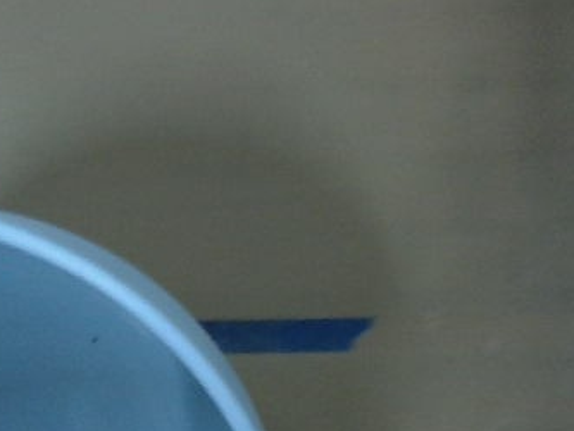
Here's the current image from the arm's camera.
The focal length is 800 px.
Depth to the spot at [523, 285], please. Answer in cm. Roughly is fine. From the viewpoint of this photo, the spot at [523, 285] is 23 centimeters away.
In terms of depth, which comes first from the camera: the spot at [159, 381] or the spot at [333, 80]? Comparing the spot at [159, 381] and the spot at [333, 80], the smaller distance from the camera belongs to the spot at [159, 381].
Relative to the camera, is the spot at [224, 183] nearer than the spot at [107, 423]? no
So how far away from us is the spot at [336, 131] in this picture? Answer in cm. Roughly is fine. From the viewpoint of this photo, the spot at [336, 131] is 23 centimeters away.
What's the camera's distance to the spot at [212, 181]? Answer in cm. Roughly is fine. Seen from the camera, the spot at [212, 181] lies at a depth of 23 centimeters.
